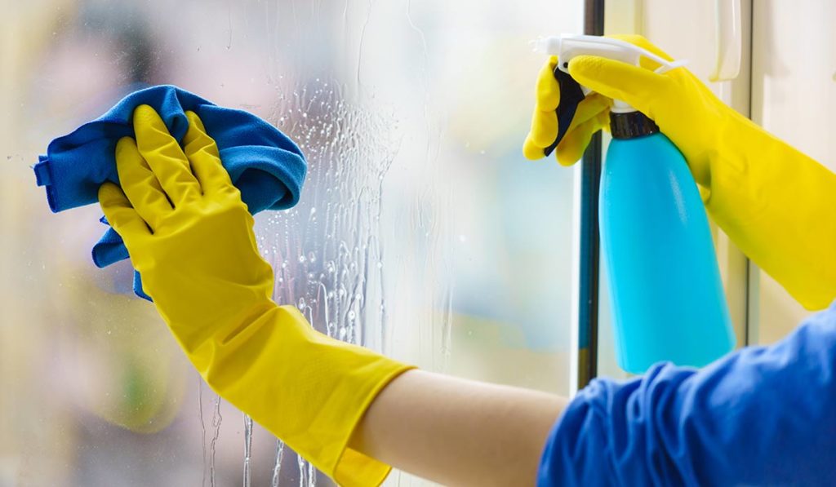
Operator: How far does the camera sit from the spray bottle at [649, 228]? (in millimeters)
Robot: About 916 mm
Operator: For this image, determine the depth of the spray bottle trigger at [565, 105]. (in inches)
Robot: About 37.5 in
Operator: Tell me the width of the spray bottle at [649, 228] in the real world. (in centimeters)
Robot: About 8.5 cm
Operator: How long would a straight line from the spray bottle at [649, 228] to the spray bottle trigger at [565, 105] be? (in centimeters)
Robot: About 12.3 cm
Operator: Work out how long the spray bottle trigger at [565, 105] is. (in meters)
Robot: About 0.068 m
